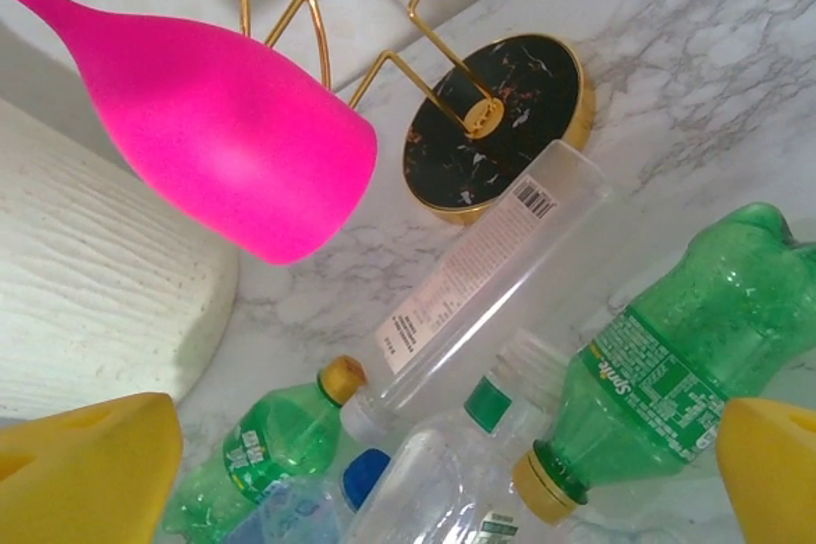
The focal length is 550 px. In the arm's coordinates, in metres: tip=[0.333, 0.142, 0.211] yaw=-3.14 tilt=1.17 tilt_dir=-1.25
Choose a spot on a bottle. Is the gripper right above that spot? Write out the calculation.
Bottle: at (754, 297)
Going straight down, the gripper lands at: (738, 535)
Offset right in the picture ~ 0.040 m
Offset up in the picture ~ 0.071 m
Picture right, in the arm's axes = (cos(yaw), sin(yaw)) = (cos(-3.14), sin(-3.14)) = (-1.000, -0.002)
Picture up, in the arm's axes = (-sin(yaw), cos(yaw)) = (0.002, -1.000)
Move = offset right * picture right + offset up * picture up = 0.040 * (-1.000, -0.002) + 0.071 * (0.002, -1.000) = (-0.040, -0.071) m
Goal = tip + move = (0.333, 0.142) + (-0.040, -0.071) = (0.293, 0.071) m
Distance to move = sqrt((-0.040)**2 + (-0.071)**2) = 0.081 m
Lined up (within 0.02 m)? 0.081 >= 0.02, so no
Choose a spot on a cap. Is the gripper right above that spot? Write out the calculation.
Cap: at (364, 473)
Going straight down, the gripper lands at: (738, 535)
Offset right in the picture ~ -0.170 m
Offset up in the picture ~ 0.035 m
Picture right, in the arm's axes = (cos(yaw), sin(yaw)) = (cos(-3.14), sin(-3.14)) = (-1.000, -0.002)
Picture up, in the arm's axes = (-sin(yaw), cos(yaw)) = (0.002, -1.000)
Move = offset right * picture right + offset up * picture up = -0.170 * (-1.000, -0.002) + 0.035 * (0.002, -1.000) = (0.170, -0.035) m
Goal = tip + move = (0.333, 0.142) + (0.170, -0.035) = (0.503, 0.107) m
Distance to move = sqrt(0.170**2 + (-0.035)**2) = 0.174 m
Lined up (within 0.02 m)? 0.174 >= 0.02, so no
